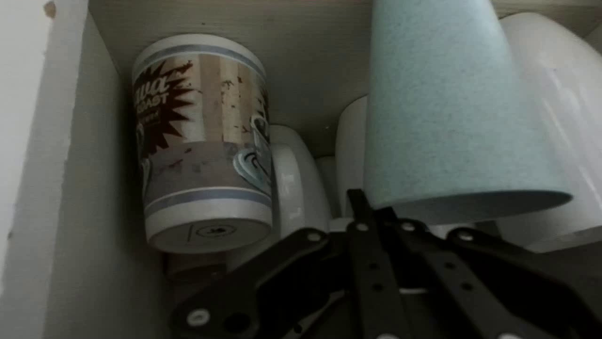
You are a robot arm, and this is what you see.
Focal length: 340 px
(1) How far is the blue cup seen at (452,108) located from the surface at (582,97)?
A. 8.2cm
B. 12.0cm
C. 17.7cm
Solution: B
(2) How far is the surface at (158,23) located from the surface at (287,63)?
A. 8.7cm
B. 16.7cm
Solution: A
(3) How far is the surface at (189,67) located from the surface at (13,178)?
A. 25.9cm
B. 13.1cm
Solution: B
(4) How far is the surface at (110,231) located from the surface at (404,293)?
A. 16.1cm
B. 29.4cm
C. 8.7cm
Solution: A
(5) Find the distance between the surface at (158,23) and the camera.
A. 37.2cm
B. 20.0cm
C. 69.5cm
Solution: B
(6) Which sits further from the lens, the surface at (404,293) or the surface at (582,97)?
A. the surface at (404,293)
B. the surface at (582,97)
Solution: B
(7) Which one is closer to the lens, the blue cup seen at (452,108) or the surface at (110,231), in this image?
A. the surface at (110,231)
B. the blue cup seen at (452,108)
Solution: B
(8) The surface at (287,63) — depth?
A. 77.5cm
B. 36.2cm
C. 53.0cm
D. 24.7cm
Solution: D
